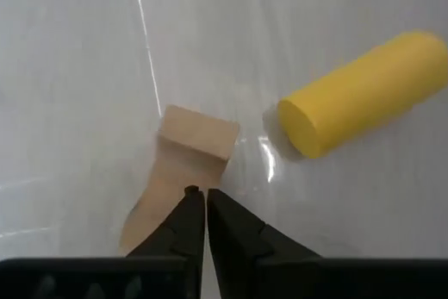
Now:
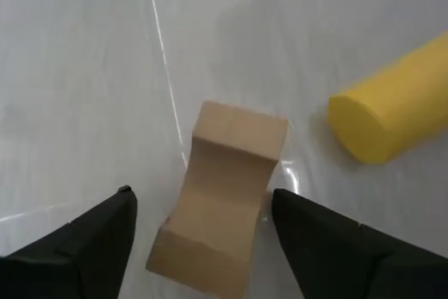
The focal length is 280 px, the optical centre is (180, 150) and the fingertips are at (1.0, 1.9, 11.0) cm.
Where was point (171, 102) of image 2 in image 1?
[153, 82]
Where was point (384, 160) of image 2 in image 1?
[318, 154]
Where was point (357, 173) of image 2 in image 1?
[301, 162]
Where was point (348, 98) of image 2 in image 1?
[290, 102]
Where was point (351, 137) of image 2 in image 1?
[294, 133]
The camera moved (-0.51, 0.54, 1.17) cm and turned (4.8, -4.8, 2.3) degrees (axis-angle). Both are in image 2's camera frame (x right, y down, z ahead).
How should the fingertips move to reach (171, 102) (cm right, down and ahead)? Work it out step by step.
Match in image 1: (153, 82)
Lens distortion: small
With the camera's turn undone = (153, 82) rotated by (-4.8, 4.8, -2.3) degrees = (175, 107)
Disparity in y = 107 - 102 = 5 px, too small to triangulate
Depth by eye ≈ 12.9 cm
Right of the camera = (x - centre x) · depth / focal length = (171 - 180) · 12.9 / 280 = -0.4 cm
Down from the camera = (y - centre y) · depth / focal length = (102 - 150) · 12.9 / 280 = -2.2 cm
From the fingertips = (right, down, depth) - fingertips = (-0.4, -2.2, 12.9) - (1.0, 1.9, 11.0) = (-1.4, -4.1, 1.9) cm
Would closing now pinch that exact spot? no
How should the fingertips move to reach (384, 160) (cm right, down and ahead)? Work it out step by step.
Match in image 1: (318, 154)
Lens distortion: small
With the camera's turn undone = (318, 154) rotated by (-4.8, 4.8, -2.3) degrees = (350, 172)
Disparity in x = 350 - 384 = -34 px
Pixels from centre = 350 - 180 = 170 px
Depth = (focal length · move right - pixels from centre · move ahead) / disparity = (280 · (-0.51) - 170 · 1.17) / (-34) = (-142.8 - 198.9) / (-34) = -341.7 / (-34) = 10.0 cm
Right of the camera = (x - centre x) · depth / focal length = (384 - 180) · 10.0 / 280 = 7.3 cm
Down from the camera = (y - centre y) · depth / focal length = (160 - 150) · 10.0 / 280 = 0.4 cm
From the fingertips = (right, down, depth) - fingertips = (7.3, 0.4, 10.0) - (1.0, 1.9, 11.0) = (6.3, -1.5, -1.0) cm
Would closing now pinch that exact spot? no
